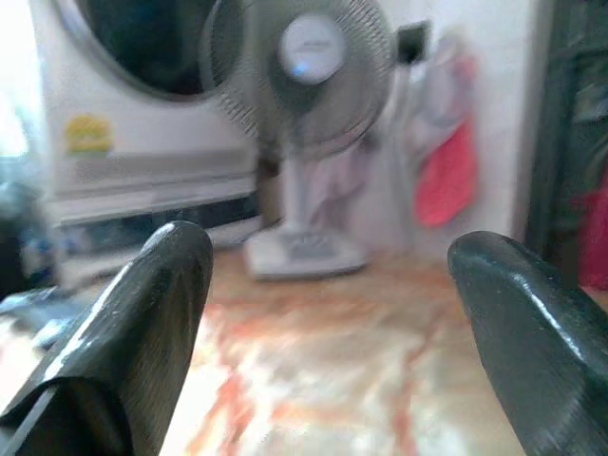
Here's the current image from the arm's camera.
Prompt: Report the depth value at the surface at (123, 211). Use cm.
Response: 92.8 centimeters

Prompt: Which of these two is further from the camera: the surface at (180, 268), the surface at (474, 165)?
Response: the surface at (474, 165)

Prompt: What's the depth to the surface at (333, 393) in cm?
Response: 40.5 centimeters

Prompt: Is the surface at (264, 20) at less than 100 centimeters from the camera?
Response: yes

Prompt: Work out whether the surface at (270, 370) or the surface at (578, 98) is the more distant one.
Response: the surface at (578, 98)

